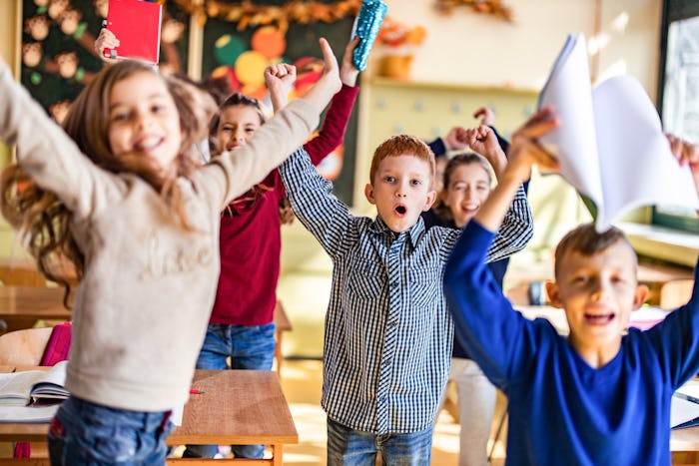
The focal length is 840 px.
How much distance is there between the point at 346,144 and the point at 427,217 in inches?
104

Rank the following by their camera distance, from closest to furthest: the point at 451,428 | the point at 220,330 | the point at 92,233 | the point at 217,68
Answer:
the point at 92,233 < the point at 220,330 < the point at 451,428 < the point at 217,68

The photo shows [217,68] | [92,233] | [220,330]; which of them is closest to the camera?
[92,233]

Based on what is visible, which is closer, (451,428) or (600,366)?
(600,366)

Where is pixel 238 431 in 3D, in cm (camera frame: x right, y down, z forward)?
(-23, 41, 172)

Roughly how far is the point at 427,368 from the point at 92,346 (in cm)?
91

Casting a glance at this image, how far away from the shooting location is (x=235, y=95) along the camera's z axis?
265 centimetres

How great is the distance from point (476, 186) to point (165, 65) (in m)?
2.82

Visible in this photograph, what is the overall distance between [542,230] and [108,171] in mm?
4628

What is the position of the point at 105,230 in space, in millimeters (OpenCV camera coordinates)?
(-353, -4, 1209)

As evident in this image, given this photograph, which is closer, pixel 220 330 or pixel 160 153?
pixel 160 153

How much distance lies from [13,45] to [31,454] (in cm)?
306

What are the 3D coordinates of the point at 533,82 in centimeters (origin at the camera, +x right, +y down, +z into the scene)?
(121, -99, 550)

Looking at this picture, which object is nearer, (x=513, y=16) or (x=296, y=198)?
(x=296, y=198)

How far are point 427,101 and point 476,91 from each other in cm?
33

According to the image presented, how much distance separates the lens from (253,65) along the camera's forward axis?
521cm

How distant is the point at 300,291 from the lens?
542 cm

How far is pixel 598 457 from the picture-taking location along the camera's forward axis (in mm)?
1344

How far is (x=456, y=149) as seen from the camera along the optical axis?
3102 millimetres

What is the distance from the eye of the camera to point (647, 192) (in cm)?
123

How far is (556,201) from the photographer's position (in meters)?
5.60

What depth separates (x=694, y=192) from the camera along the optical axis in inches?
52.0

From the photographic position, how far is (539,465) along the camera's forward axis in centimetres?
135
